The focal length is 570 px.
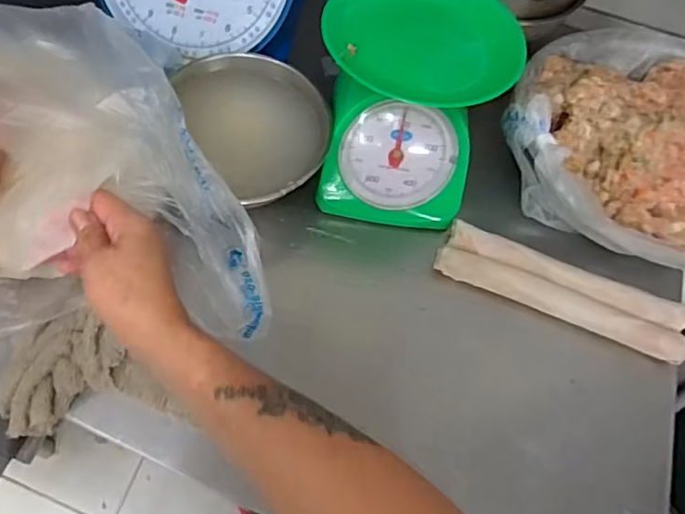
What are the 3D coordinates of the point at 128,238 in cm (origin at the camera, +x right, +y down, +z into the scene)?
(-14.1, -1.2, 35.9)

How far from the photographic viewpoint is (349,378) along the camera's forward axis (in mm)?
570

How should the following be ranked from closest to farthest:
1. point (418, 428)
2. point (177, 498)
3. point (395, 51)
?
point (395, 51) → point (418, 428) → point (177, 498)

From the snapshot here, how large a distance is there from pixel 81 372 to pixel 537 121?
1.488ft

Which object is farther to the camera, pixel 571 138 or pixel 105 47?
pixel 571 138

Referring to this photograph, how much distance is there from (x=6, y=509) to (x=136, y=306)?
3.675ft

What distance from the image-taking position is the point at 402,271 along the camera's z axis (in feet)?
1.853

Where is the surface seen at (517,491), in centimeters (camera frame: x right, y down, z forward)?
(13.3, 18.2, 49.5)

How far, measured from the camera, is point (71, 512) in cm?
118.3

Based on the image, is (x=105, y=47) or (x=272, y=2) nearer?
(x=105, y=47)

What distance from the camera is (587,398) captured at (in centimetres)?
52.3

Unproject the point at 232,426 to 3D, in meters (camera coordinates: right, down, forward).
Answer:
(-0.063, 0.094, 0.325)

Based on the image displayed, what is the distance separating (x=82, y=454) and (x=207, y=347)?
42.20 inches

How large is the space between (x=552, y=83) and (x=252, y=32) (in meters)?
0.301

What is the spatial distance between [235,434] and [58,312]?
206 millimetres

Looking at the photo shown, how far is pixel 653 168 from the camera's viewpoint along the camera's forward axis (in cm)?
54.4

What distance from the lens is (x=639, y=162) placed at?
0.540 metres

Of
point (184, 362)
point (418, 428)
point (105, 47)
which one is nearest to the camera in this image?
point (184, 362)

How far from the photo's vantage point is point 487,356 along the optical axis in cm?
53.2

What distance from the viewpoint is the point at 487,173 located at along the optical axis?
62.8 centimetres

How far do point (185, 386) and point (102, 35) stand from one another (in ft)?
0.950

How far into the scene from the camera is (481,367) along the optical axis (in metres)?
0.532

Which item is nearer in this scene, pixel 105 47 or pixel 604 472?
pixel 105 47
